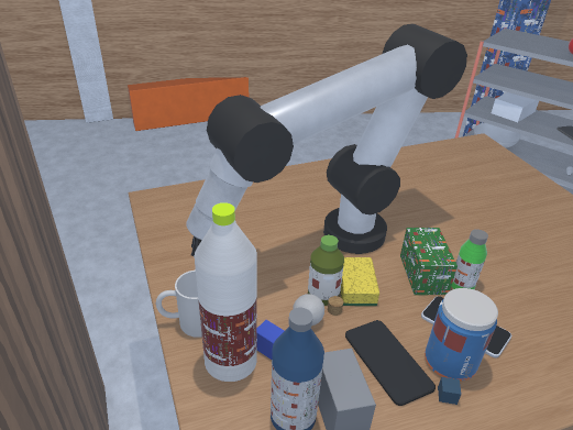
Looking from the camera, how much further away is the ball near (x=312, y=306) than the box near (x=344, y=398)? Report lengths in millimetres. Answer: 188mm
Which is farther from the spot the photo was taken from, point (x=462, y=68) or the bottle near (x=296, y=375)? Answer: point (x=462, y=68)
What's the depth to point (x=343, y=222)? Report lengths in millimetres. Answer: 1084mm
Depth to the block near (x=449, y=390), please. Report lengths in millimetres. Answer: 786mm
